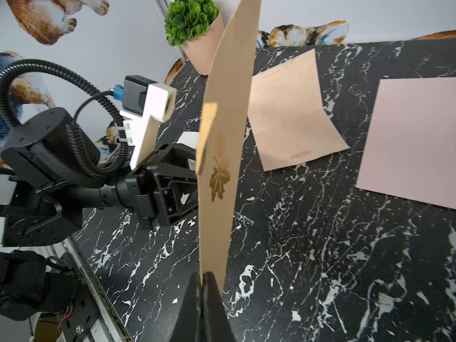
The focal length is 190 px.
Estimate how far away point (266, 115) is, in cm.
40.0
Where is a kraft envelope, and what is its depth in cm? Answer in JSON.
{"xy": [295, 133], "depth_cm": 38.2}
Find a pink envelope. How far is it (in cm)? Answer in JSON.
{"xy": [426, 150], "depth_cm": 27.5}
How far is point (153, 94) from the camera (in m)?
0.178
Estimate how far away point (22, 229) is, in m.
0.207
